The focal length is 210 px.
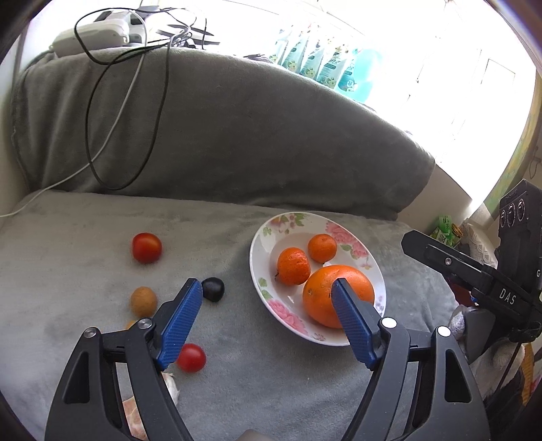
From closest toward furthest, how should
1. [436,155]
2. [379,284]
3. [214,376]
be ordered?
[214,376] → [379,284] → [436,155]

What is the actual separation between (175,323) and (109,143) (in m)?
0.249

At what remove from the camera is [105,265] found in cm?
16.4

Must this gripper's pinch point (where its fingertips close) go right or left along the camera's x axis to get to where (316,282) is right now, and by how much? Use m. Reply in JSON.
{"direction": "right", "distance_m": 0.046}

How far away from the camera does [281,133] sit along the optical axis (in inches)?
10.17

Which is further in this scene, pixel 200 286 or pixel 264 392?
pixel 264 392

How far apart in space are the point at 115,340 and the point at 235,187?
272mm

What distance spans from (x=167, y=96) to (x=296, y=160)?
0.200 m

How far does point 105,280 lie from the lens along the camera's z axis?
15.4cm

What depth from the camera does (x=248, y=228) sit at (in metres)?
0.268

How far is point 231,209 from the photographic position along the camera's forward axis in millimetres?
284

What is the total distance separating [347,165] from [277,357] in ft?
0.992

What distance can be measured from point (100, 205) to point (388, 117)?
61.64 inches

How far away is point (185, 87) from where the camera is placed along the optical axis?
181 millimetres

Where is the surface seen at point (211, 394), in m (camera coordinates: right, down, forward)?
(-0.045, 0.137, 0.123)

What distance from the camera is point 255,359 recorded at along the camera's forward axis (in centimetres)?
15.8

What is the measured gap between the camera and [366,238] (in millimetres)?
347

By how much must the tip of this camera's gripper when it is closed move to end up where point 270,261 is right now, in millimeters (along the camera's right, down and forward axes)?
(5, 5, 95)

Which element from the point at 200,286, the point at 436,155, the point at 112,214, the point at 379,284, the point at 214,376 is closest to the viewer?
the point at 200,286

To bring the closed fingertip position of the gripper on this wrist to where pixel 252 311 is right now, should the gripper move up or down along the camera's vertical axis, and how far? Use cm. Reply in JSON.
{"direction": "down", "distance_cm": 5.0}

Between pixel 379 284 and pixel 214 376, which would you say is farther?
pixel 379 284

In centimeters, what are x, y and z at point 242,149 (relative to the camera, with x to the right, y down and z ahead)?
(-3.3, -10.1, 26.4)

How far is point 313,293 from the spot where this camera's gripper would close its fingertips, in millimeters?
68

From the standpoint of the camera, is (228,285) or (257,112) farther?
(257,112)

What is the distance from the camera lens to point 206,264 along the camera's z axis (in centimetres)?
21.3

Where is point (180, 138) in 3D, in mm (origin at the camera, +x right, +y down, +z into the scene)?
(-107, -107, 226)

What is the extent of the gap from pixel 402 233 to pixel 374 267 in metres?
0.238
